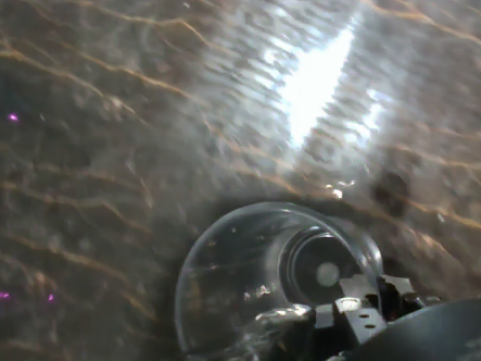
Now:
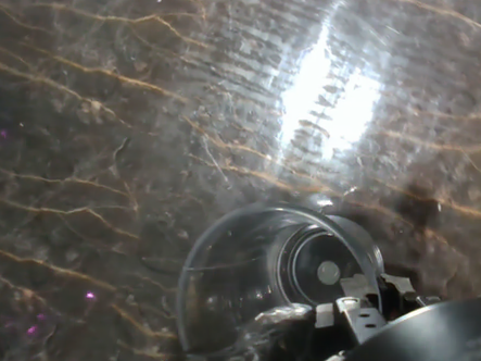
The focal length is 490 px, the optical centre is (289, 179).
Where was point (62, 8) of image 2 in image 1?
[90, 5]
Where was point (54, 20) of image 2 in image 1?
[81, 17]
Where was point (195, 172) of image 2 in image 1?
[210, 172]
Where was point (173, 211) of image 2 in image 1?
[185, 208]
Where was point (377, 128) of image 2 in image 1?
[388, 141]
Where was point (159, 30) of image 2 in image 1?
[184, 35]
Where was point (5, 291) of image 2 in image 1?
[19, 276]
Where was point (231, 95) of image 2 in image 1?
[250, 101]
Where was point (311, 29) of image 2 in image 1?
[333, 44]
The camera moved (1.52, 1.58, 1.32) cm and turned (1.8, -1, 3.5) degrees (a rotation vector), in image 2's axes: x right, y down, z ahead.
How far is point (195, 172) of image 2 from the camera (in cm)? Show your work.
Same point in image 1: (210, 172)
Lens distortion: small
With the camera's turn undone = (210, 172) rotated by (-1.8, 1, -3.5) degrees = (219, 192)
Shift in x = 219 - 195 = 24 px
Pixels from centre = 219 - 289 = -70 px
Depth = (focal length · move right - pixels from centre · move ahead) / shift = (490 · 1.52 - (-70) · 1.32) / 24 = (744.8 - (-92.4)) / 24 = 837.2 / 24 = 34.9 cm
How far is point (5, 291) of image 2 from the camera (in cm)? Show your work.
Same point in image 1: (19, 276)
Lens distortion: small
With the camera's turn undone = (19, 276) rotated by (-1.8, 1, -3.5) degrees = (35, 307)
Shift in x = 35 - 5 = 30 px
Pixels from centre = 35 - 289 = -254 px
Depth = (focal length · move right - pixels from centre · move ahead) / shift = (490 · 1.52 - (-254) · 1.32) / 30 = (744.8 - (-335.28)) / 30 = 1080.08 / 30 = 36.0 cm
